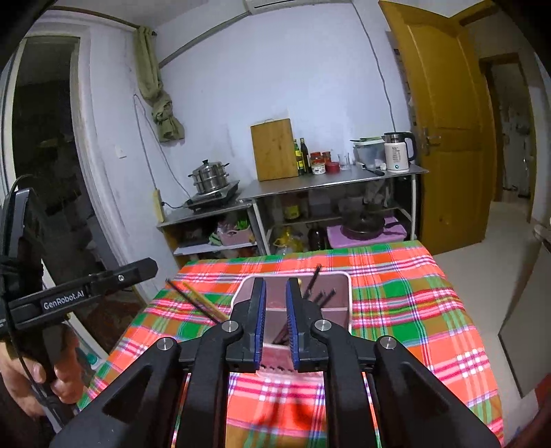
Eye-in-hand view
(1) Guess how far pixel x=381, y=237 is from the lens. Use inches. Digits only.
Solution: 48.5
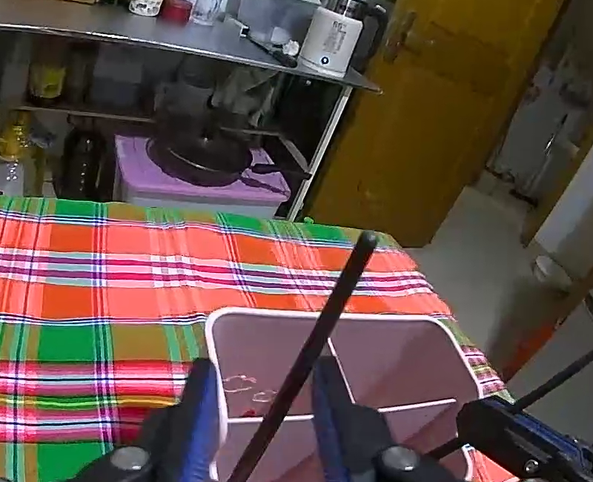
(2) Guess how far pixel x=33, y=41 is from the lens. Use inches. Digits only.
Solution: 42.1
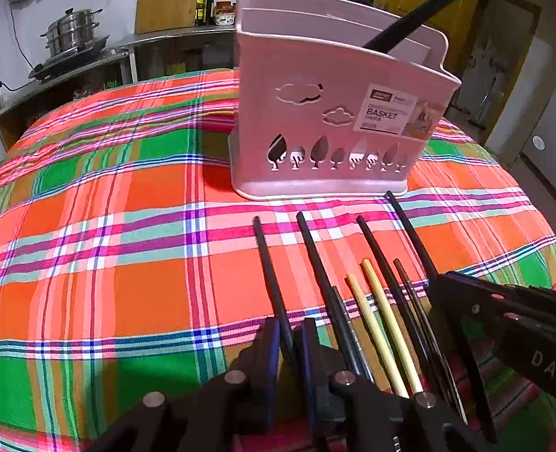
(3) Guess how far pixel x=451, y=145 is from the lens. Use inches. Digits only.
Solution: 11.2
